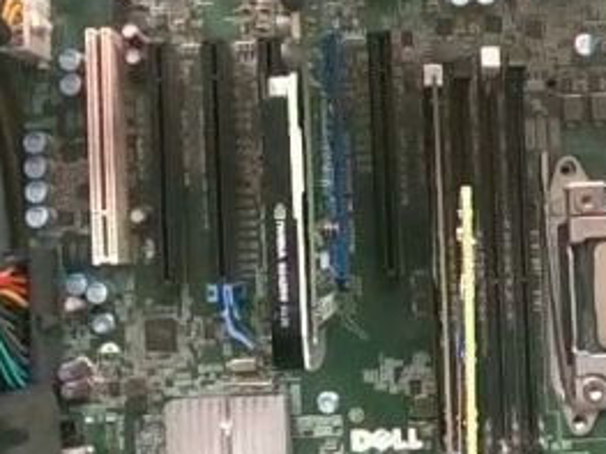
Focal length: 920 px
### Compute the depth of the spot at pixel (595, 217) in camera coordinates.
Approximately 326mm

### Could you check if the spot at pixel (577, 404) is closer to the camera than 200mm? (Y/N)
N

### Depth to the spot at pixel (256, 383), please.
Approximately 344mm

